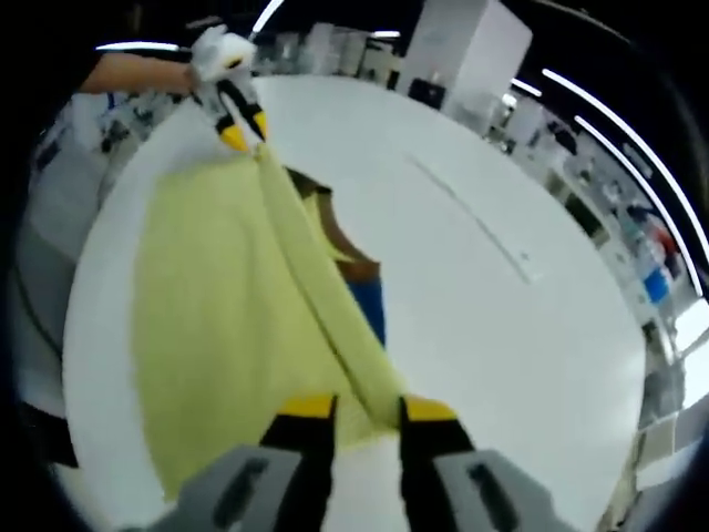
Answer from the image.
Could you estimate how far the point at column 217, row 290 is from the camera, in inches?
approximately 6.1 inches
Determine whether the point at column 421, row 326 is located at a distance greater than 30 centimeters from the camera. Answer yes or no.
no
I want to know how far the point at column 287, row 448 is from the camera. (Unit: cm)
approximately 6.3 centimeters
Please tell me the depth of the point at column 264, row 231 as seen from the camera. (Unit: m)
approximately 0.198 meters
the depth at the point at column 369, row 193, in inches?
approximately 10.8 inches
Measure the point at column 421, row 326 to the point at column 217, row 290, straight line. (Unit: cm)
approximately 16.5 centimeters
